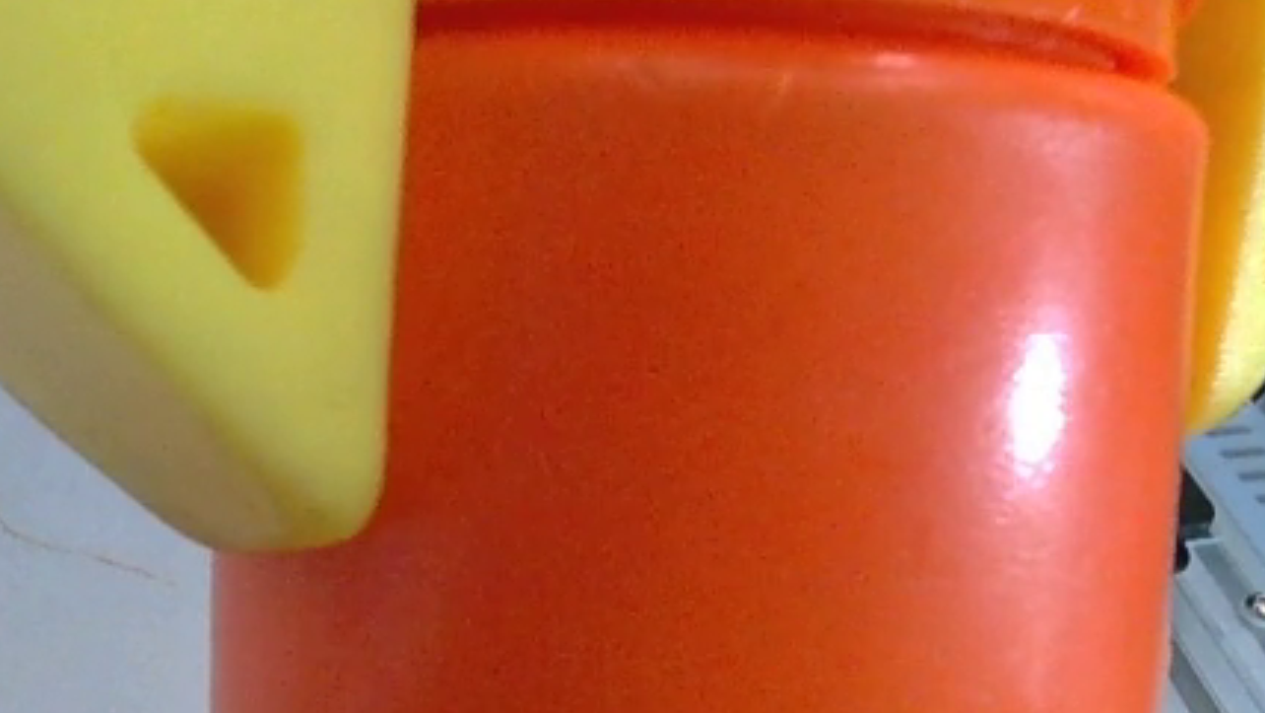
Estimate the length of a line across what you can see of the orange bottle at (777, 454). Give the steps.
Physical size ≈ 3.9 cm
Endpoints: (391, 442), (1174, 467)
Apparent size = √((1174 − 391)² + (467 − 442)²) = 783 px
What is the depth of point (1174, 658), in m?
0.326
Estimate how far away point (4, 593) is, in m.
0.337
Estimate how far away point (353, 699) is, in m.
0.055
